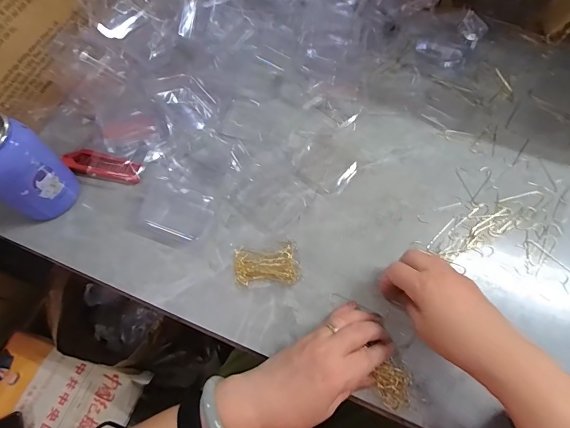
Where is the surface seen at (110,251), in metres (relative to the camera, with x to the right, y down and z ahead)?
(-0.211, 0.044, 0.430)

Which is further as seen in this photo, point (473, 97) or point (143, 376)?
point (143, 376)

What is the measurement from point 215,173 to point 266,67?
0.188 m

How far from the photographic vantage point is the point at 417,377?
38.0 cm

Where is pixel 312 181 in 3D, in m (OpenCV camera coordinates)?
(0.035, -0.044, 0.468)

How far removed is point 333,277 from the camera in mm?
418

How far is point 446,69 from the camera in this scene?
0.550 m

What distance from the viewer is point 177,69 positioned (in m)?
0.474

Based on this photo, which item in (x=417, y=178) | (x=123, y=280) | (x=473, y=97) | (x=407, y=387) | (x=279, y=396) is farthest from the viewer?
(x=473, y=97)

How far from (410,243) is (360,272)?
0.228ft

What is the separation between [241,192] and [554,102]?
48.1cm

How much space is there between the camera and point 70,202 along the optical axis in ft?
1.470

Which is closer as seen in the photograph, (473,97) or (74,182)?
(74,182)

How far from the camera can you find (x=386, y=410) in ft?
1.217

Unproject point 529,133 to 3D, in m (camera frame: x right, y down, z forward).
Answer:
(0.338, -0.114, 0.506)

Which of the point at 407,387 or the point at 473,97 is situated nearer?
the point at 407,387

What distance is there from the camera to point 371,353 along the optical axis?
35.2cm

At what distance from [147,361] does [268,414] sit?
0.440 m

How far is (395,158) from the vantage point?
48.5cm

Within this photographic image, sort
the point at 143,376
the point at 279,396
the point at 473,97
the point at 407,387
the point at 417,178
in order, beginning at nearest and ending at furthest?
the point at 279,396, the point at 407,387, the point at 417,178, the point at 473,97, the point at 143,376

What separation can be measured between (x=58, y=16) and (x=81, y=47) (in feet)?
0.156

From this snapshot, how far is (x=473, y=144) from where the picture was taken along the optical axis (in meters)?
0.495

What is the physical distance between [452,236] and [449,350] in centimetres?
16.0
